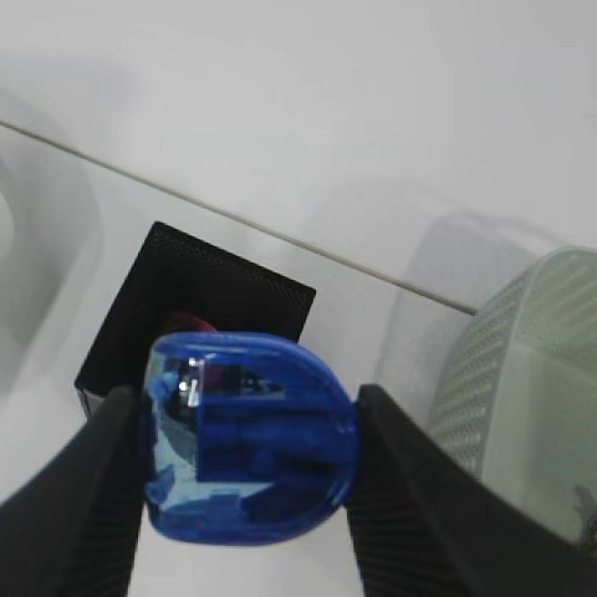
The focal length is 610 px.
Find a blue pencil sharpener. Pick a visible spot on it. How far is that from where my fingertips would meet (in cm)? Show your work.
Where the fingertips would meet: at (243, 402), depth ≈ 12.1 cm
Blue pencil sharpener: at (253, 440), depth ≈ 10.8 cm
Ahead = object depth - fingertip depth = 10.8 - 12.1 = -1.3 cm
Right of the fingertips ≈ 0.2 cm
Down from the fingertips ≈ 0.4 cm
Distance = √(ahead² + right² + down²) = √((-1.3)² + 0.2² + 0.4²) = 1.4 cm
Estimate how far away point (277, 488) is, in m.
0.108
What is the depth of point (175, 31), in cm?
41.5
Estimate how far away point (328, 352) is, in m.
0.354
